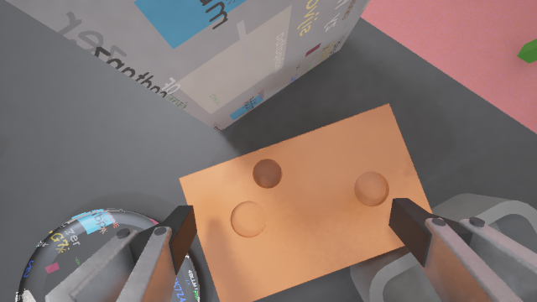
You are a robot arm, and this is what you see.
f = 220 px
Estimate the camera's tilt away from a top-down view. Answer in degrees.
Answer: 3
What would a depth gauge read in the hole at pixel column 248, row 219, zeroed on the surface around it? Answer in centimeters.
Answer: 0.3
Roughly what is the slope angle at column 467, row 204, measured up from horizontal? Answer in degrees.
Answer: 90
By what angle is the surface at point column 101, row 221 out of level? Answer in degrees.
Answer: 15
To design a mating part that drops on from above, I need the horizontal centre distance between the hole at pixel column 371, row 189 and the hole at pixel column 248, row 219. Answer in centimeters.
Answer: 7.8
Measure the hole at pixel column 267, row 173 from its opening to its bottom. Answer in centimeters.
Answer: 1.2
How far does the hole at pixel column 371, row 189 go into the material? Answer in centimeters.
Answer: 0.4
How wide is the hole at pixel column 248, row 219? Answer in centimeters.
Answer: 2.2
